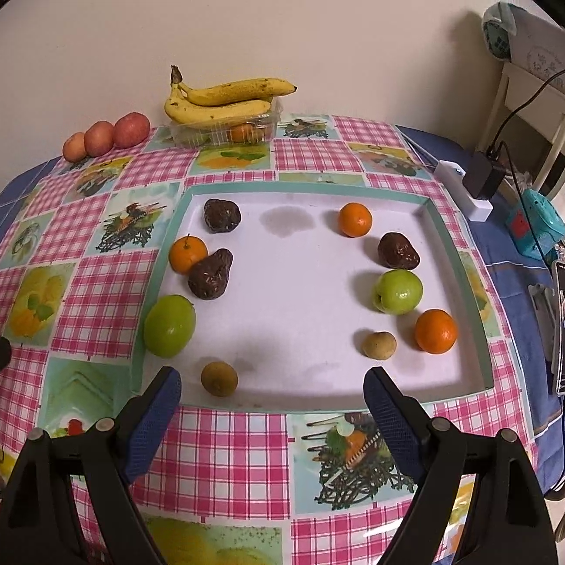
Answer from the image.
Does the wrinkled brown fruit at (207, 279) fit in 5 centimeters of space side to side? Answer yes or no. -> yes
